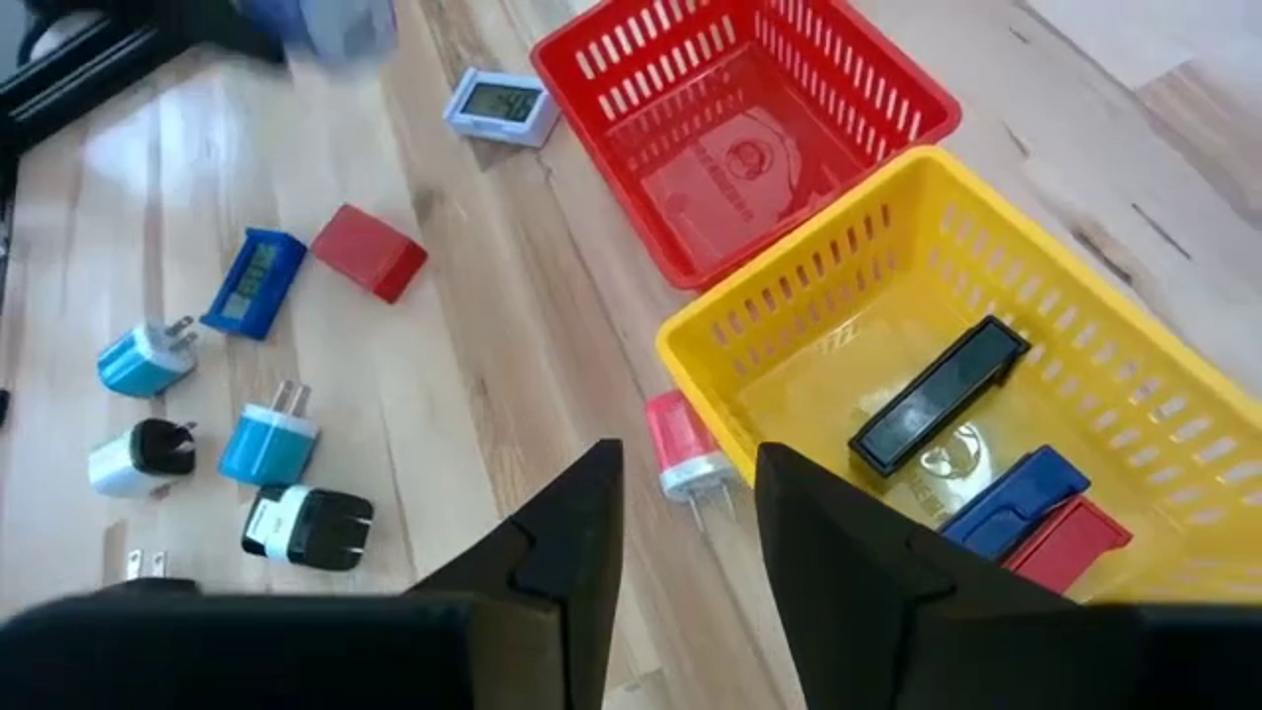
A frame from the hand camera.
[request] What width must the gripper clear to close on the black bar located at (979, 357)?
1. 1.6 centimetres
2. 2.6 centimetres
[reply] 1
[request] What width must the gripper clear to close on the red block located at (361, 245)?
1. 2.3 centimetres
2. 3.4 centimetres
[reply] 2
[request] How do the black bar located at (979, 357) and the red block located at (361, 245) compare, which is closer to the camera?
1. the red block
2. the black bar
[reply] 2
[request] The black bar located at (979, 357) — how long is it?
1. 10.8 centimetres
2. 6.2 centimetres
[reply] 2
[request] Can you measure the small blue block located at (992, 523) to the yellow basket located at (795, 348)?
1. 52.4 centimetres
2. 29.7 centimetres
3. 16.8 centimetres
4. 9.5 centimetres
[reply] 4
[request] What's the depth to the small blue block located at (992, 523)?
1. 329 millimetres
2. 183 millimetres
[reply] 2
